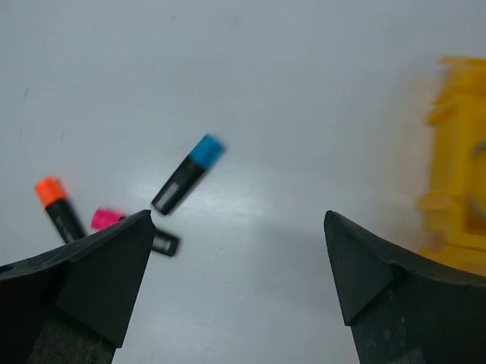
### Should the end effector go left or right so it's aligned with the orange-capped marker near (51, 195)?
With the gripper as reference, the orange-capped marker near (51, 195) sits to the left.

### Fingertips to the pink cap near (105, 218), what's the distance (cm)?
The straight-line distance between the gripper tips and the pink cap near (105, 218) is 26.5 cm.

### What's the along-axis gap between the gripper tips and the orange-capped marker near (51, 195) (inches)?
To be level with the orange-capped marker near (51, 195), the gripper must still advance 5.5 in.

